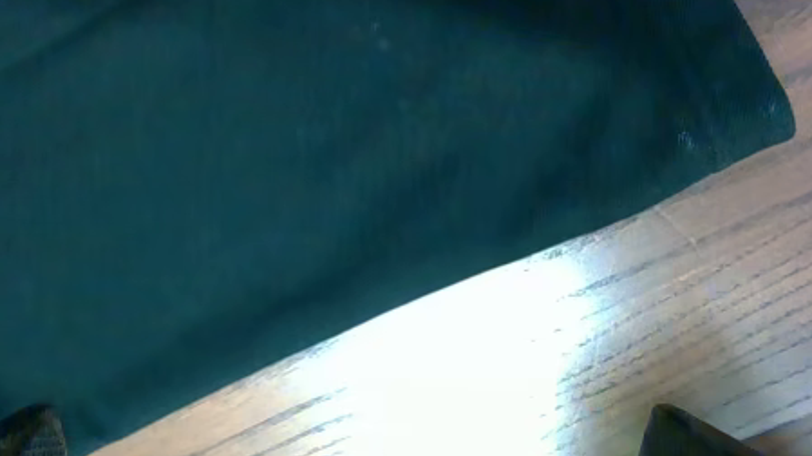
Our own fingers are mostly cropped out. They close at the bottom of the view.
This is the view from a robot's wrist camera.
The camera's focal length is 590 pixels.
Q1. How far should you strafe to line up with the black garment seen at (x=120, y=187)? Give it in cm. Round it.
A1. 8 centimetres to the left

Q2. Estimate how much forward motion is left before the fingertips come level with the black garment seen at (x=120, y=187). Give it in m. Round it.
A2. around 0.12 metres

